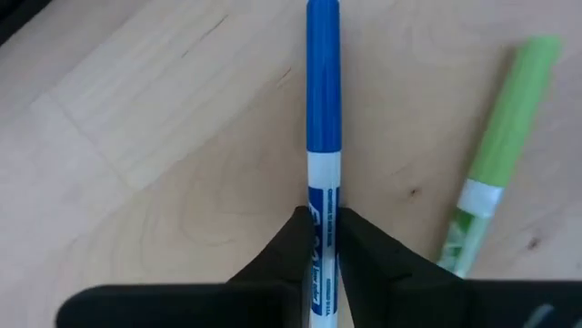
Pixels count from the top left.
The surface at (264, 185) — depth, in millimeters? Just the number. 91
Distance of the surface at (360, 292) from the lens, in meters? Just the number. 0.077
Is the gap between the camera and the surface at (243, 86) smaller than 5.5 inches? yes
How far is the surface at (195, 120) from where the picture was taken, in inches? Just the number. 3.3
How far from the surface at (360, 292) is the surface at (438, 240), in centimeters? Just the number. 3.8
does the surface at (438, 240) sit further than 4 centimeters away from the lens yes
